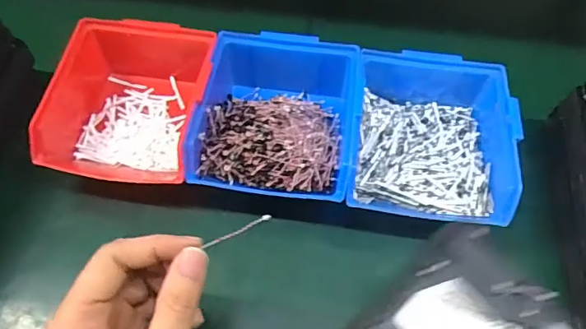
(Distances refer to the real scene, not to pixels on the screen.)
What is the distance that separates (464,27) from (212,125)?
91.5cm

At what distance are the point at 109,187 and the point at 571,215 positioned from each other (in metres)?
0.376

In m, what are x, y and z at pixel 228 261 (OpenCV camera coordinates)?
(-0.050, 0.074, 0.366)

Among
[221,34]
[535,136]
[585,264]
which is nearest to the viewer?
[585,264]

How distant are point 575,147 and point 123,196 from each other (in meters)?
0.377

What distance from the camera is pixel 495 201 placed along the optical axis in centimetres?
36.2

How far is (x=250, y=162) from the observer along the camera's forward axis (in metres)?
0.365

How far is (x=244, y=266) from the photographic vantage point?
0.368 meters

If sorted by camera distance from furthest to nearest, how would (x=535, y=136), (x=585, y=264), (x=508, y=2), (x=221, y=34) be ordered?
(x=508, y=2) > (x=535, y=136) > (x=221, y=34) > (x=585, y=264)

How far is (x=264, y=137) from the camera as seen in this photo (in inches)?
14.73

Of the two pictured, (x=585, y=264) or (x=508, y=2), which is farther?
(x=508, y=2)

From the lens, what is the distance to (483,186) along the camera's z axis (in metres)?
0.374

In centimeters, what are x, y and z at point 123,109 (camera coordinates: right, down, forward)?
(-15.1, -4.9, 42.5)

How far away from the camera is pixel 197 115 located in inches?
14.15

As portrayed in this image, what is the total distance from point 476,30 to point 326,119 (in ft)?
2.748

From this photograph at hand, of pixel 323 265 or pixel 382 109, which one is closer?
pixel 323 265

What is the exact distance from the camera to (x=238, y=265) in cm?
36.7

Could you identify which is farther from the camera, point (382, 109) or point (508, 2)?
point (508, 2)

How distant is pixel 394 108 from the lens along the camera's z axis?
427mm

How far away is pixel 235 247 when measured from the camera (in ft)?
1.209

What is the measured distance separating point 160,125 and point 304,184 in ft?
0.469

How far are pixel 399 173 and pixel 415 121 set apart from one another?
0.055 m

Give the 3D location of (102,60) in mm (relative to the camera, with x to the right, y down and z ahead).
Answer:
(-172, -94, 429)
